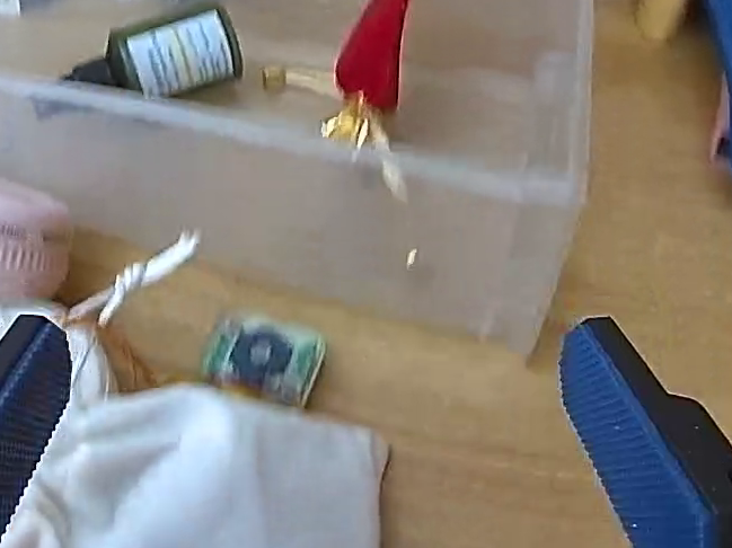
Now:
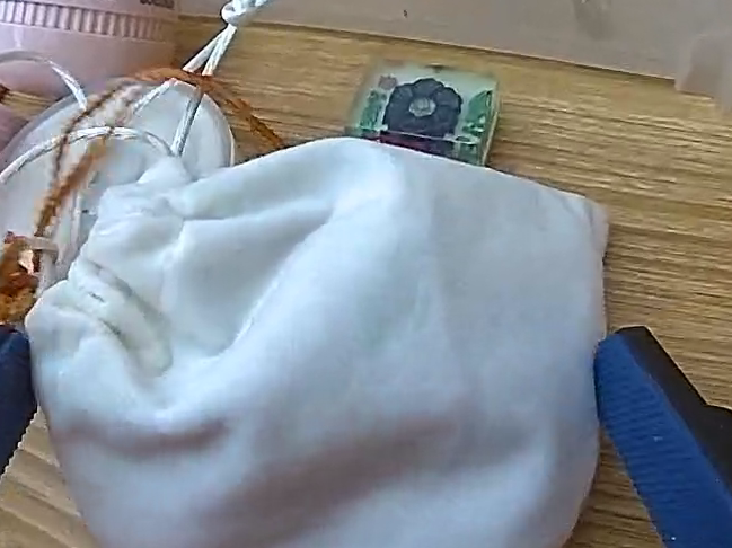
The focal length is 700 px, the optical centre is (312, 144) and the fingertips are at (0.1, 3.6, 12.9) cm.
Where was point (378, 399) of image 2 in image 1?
out of view
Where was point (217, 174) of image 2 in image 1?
[100, 405]
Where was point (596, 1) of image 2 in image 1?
[419, 263]
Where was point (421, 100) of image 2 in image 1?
[260, 347]
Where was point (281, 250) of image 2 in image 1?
[145, 465]
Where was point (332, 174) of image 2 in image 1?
[181, 415]
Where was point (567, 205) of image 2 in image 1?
[356, 443]
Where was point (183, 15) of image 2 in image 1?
[76, 241]
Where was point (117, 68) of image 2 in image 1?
[20, 294]
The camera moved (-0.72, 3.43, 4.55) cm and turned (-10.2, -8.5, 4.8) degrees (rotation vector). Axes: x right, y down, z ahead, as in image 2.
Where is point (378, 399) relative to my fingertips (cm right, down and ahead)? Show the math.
In image 1: out of view, so can't triangulate
Estimated depth ≈ 9.5 cm
Right of the camera = (x − centre x) × depth / focal length = (378 − 312) × 9.5 / 700 = 0.9 cm
Down from the camera = (y − centre y) × depth / focal length = (399 − 144) × 9.5 / 700 = 3.5 cm
From the fingertips = (right, down, depth) − fingertips = (0.9, 3.5, 9.5) − (0.1, 3.6, 12.9) = (0.8, -0.1, -3.4) cm
Between the fingers? maybe
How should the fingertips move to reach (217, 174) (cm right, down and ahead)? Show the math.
In image 1: (100, 405)
Lens distortion: too large to triangulate
Estimated depth ≈ 12.1 cm
Right of the camera = (x − centre x) × depth / focal length = (217 − 312) × 12.1 / 700 = -1.6 cm
Down from the camera = (y − centre y) × depth / focal length = (174 − 144) × 12.1 / 700 = 0.5 cm
From the fingertips = (right, down, depth) − fingertips = (-1.6, 0.5, 12.1) − (0.1, 3.6, 12.9) = (-1.7, -3.1, -0.8) cm
Between the fingers? no
